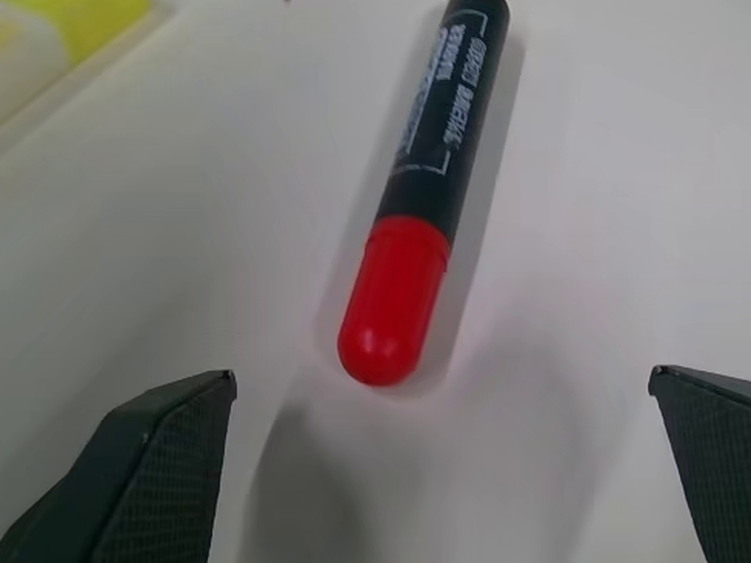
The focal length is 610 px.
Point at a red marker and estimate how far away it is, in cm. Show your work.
Location: (408, 246)
Opposite edges: (390, 173), (464, 195)
Size in pixels = √((464 - 390)² + (195 - 173)²) = 77 px
Actual size ≈ 1.6 cm
Depth = focal length × actual size / size in pixels = 610 × 1.6 / 77 = 12.7 cm
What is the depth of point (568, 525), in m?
0.11
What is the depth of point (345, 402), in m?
0.12
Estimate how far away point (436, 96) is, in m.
0.14
